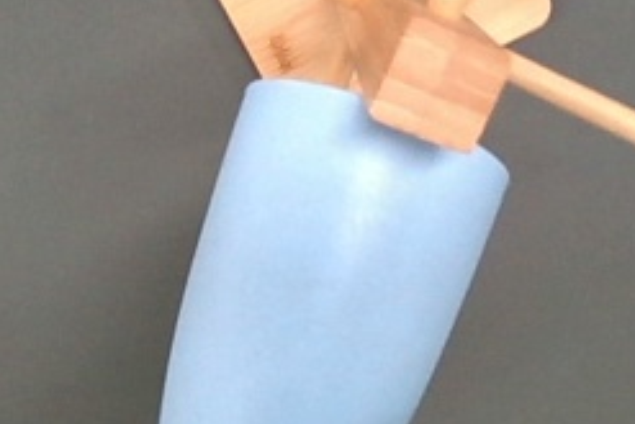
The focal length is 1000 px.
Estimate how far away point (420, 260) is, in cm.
24.7
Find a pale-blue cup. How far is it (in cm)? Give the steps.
Pixel: (348, 229)
Edges: (192, 268), (439, 357)
Apparent span = √((439 − 192)² + (357 − 268)²) = 263 px
Physical span ≈ 6.9 cm
Distance from the camera = focal length × physical span ÷ apparent span = 1000 × 6.9 ÷ 263 = 26.2 cm
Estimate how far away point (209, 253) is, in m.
0.260
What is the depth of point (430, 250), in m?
0.248
